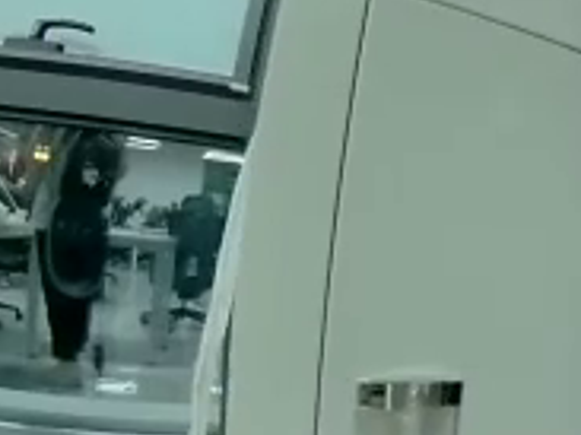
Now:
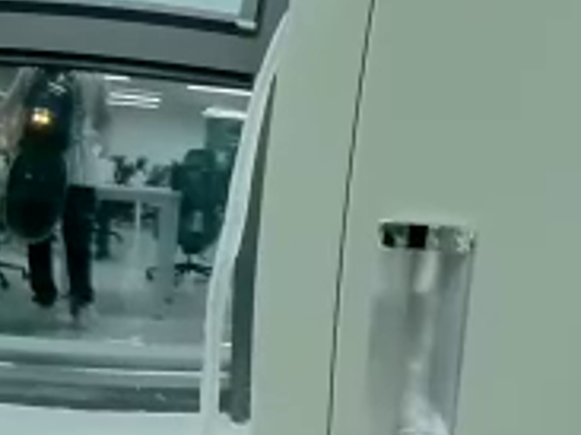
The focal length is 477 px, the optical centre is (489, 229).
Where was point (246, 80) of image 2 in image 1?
[238, 144]
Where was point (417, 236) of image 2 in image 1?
[394, 389]
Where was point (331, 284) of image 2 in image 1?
out of view
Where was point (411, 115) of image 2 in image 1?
[385, 260]
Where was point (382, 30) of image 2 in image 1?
[353, 166]
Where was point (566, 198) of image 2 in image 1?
[557, 332]
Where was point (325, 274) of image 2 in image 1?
out of view
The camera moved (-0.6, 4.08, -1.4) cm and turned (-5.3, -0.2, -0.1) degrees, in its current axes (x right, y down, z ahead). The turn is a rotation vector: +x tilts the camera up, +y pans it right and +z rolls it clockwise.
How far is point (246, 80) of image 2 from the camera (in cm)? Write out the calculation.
Same point in image 1: (238, 144)
Lens distortion: too large to triangulate
Depth ≈ 81.4 cm
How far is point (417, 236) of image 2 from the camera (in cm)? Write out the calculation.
Same point in image 1: (394, 389)
Lens distortion: too large to triangulate
Depth ≈ 19.1 cm
